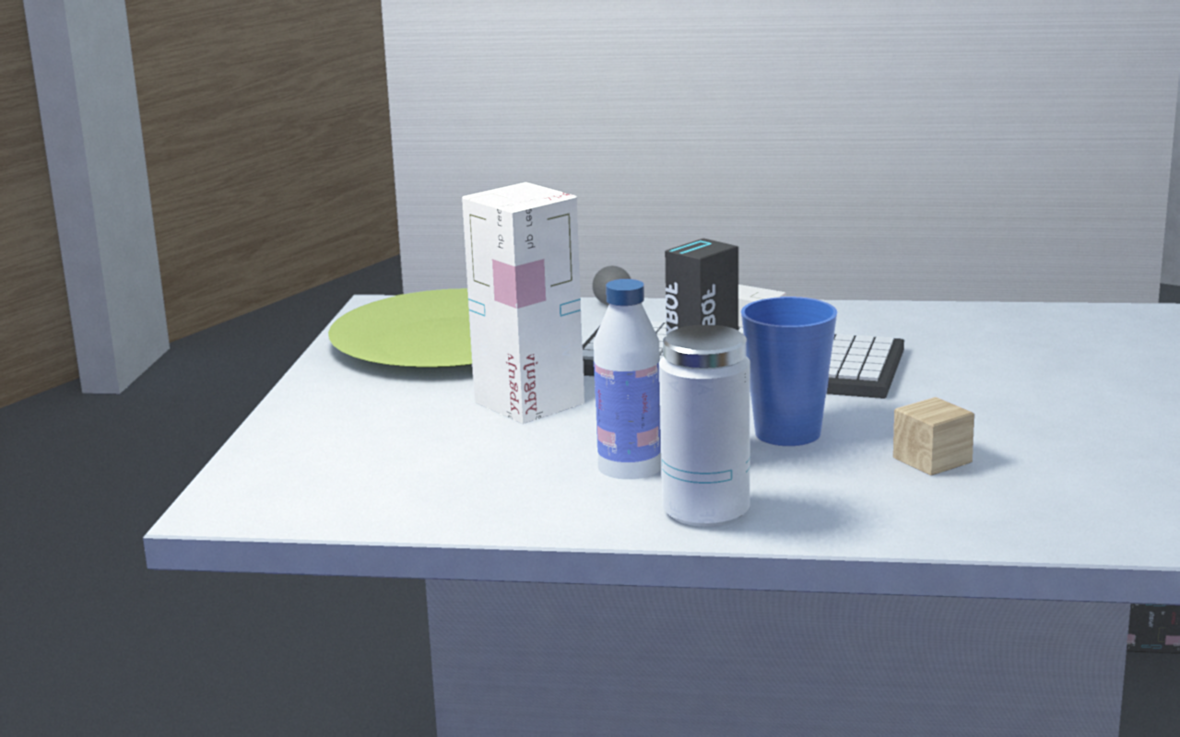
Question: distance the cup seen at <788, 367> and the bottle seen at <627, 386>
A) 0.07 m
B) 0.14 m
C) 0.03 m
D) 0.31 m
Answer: B

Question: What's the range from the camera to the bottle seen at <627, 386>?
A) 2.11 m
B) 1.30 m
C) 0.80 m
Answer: B

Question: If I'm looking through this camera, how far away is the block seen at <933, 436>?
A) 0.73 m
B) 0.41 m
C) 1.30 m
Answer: C

